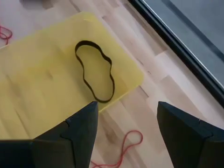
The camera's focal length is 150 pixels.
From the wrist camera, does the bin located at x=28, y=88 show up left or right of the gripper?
left
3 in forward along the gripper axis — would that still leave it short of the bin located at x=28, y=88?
Yes.
